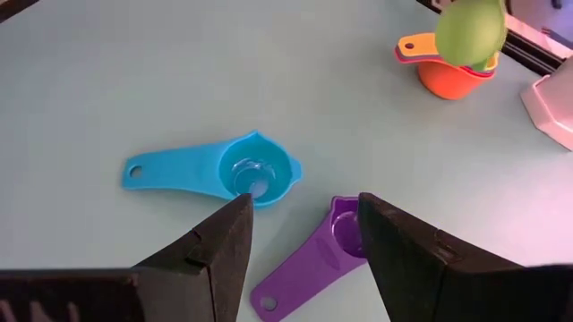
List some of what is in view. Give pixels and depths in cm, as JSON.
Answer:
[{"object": "purple cup", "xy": [312, 259], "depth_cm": 22.5}]

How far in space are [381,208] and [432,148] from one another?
29.4cm

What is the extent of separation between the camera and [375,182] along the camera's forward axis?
29.8 cm

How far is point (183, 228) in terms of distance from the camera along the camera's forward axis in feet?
0.74

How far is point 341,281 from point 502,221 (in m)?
0.22

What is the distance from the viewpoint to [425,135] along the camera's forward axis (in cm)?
35.2

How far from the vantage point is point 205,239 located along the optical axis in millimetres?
70

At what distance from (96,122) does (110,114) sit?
0.01m

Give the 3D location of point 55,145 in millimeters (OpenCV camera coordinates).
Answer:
(-179, -13, 225)

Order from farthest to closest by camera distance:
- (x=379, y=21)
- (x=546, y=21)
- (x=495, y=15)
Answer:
(x=546, y=21) → (x=379, y=21) → (x=495, y=15)

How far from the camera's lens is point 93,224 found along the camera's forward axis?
21.0cm

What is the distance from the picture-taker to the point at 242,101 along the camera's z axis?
0.29 m

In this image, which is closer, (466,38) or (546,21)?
(466,38)

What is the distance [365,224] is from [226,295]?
2.00 inches

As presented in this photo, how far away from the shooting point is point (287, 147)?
28.6 cm

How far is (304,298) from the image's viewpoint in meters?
0.22

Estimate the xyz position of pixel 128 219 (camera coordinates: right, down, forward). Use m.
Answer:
(-0.118, 0.043, 0.218)

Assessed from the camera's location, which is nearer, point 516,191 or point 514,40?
point 516,191
